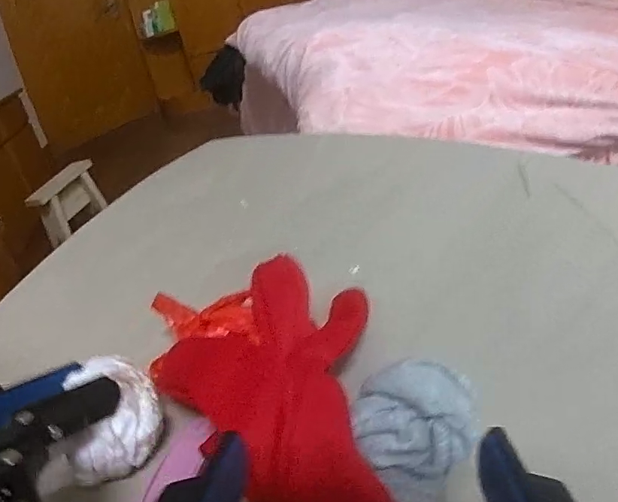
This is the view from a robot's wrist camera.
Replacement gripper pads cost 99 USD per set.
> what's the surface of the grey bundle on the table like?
It's soft fabric with twisted folds and wrinkles.
> At what distance from the camera does the point at (10, 251) appear (mm)?
1507 millimetres.
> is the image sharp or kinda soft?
It's fairly soft, with blurry edges and not much fine detail.
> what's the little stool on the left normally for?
sitting on
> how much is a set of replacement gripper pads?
A set of replacement gripper pads costs 99 USD.
